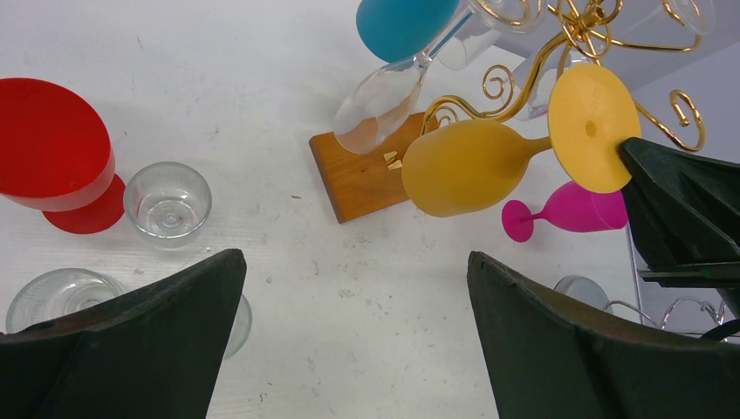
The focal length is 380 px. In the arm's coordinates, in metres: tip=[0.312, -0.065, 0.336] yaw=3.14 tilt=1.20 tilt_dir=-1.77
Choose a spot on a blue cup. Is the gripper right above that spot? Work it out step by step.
Blue cup: at (399, 24)
Going straight down, the gripper lands at: (235, 294)
Offset right in the picture ≈ 0.087 m
Offset up in the picture ≈ 0.229 m
Picture right, in the arm's axes = (cos(yaw), sin(yaw)) = (cos(3.14), sin(3.14)) = (-1.000, 0.002)
Picture up, in the arm's axes = (-sin(yaw), cos(yaw)) = (-0.002, -1.000)
Move = offset right × picture right + offset up × picture up = 0.087 × (-1.000, 0.002) + 0.229 × (-0.002, -1.000) = (-0.087, -0.229) m
Target = tip + move = (0.312, -0.065) + (-0.087, -0.229) = (0.225, -0.294) m
Length of the move = √((-0.087)² + (-0.229)²) = 0.245 m
Lined up (within 0.02 m)? 0.245 ≥ 0.02, so no
